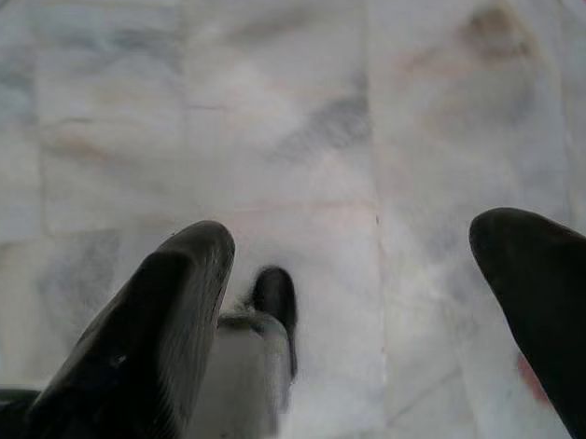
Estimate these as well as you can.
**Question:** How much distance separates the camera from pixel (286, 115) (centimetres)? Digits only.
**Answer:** 65.9

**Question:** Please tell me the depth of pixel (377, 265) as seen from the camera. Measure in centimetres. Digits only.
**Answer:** 63.9

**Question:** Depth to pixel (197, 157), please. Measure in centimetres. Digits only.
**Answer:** 66.6

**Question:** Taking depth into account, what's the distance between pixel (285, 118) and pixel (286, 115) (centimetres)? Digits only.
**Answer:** 0.7

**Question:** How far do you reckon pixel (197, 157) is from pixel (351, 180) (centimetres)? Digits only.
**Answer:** 27.3

